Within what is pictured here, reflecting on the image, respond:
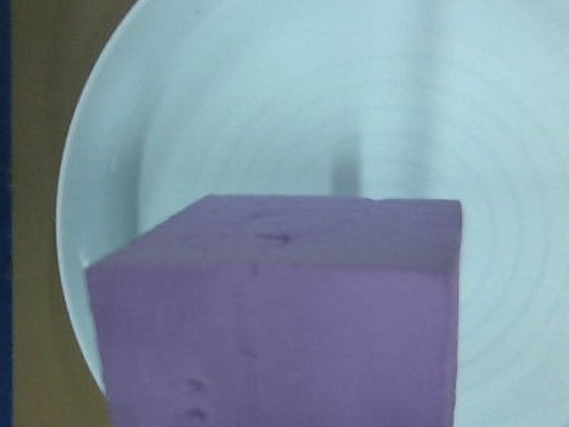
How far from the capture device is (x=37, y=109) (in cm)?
21.1

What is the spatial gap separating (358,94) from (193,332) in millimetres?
103

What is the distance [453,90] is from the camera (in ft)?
0.621

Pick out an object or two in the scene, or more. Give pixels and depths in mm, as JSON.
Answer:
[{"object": "pale plate", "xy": [538, 177], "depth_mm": 190}, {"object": "purple block", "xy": [281, 367], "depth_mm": 111}]

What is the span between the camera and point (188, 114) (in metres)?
0.199

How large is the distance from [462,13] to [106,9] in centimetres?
10.3

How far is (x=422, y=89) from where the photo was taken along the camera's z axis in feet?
0.624

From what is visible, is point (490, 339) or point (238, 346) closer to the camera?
point (238, 346)

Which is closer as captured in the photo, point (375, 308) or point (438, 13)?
point (375, 308)

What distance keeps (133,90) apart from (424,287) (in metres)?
0.122

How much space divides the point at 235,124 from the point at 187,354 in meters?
0.099

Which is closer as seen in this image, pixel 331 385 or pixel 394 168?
pixel 331 385

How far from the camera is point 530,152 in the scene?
0.189 meters

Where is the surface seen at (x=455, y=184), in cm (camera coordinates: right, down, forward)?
(4.8, -0.8, 19.3)

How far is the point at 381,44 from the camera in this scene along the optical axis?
0.190 metres

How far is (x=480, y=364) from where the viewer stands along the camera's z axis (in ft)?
0.660

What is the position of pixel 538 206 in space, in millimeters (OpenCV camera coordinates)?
(70, -2, 191)

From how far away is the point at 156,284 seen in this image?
0.362 ft
